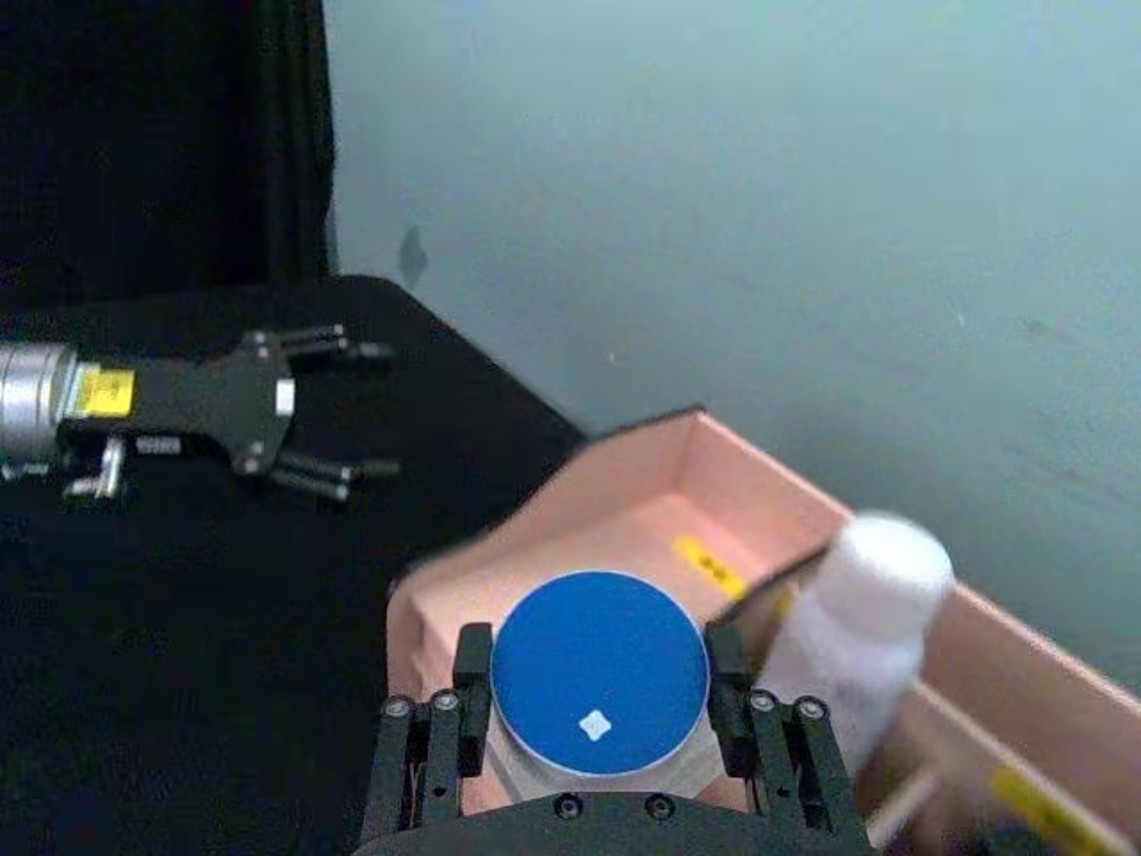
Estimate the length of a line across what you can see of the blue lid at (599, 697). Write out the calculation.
Physical span: about 4.3 cm
Edges: (599, 571), (599, 776)
Span in pixels = 776 - 571 = 205 px
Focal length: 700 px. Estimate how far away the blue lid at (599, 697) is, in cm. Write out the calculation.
Depth = focal length * physical span / span in pixels = 700 * 4.3 / 205 = 14.7 cm
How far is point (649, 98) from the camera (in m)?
0.477
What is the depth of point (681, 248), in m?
0.487
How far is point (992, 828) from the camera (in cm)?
21.8
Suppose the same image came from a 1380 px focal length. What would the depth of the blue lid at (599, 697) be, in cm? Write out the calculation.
Depth = focal length * physical span / span in pixels = 1380 * 4.3 / 205 = 28.9 cm
